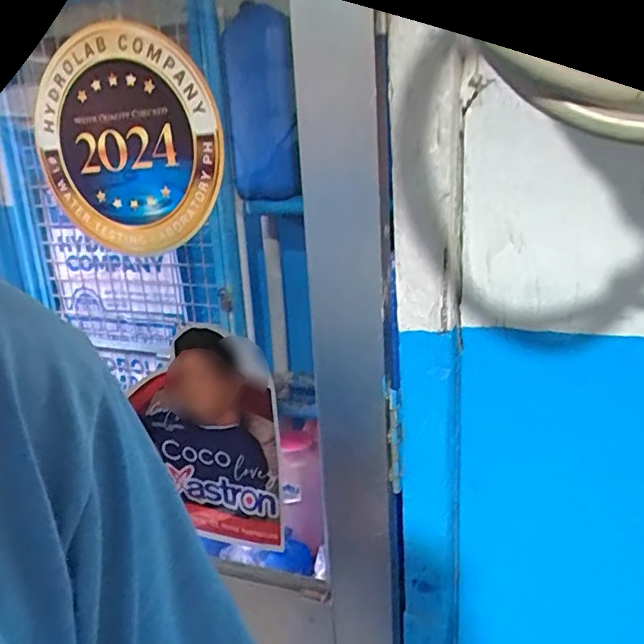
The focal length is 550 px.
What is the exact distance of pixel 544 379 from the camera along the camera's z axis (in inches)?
12.69

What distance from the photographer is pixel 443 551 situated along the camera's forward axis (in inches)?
14.78

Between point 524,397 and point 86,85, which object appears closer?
point 524,397

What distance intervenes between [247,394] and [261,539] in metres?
0.117

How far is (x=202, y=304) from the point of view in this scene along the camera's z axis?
1409 millimetres

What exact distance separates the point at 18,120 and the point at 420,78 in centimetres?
157.1

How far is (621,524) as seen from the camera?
1.109ft

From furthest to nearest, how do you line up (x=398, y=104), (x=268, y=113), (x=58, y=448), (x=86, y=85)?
(x=268, y=113)
(x=86, y=85)
(x=398, y=104)
(x=58, y=448)

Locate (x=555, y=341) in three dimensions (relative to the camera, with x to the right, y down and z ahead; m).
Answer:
(0.133, 0.011, 0.315)

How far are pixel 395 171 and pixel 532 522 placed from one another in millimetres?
245

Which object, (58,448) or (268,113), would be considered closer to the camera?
(58,448)

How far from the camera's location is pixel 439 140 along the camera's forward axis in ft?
0.984

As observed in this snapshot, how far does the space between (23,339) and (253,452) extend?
0.248 m

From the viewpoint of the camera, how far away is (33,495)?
17.3 cm

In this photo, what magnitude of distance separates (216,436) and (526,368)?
23.2 centimetres

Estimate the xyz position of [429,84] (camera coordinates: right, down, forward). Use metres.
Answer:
(0.059, -0.129, 0.299)

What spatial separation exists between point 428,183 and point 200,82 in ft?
0.516

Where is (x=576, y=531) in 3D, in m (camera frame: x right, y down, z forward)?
(0.163, 0.135, 0.353)

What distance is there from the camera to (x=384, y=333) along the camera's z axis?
0.340 metres

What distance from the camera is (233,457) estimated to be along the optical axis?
0.421 meters

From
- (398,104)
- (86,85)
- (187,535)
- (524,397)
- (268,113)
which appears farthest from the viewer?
(268,113)

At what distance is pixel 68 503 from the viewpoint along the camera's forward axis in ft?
0.601

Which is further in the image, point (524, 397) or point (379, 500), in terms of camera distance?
point (379, 500)
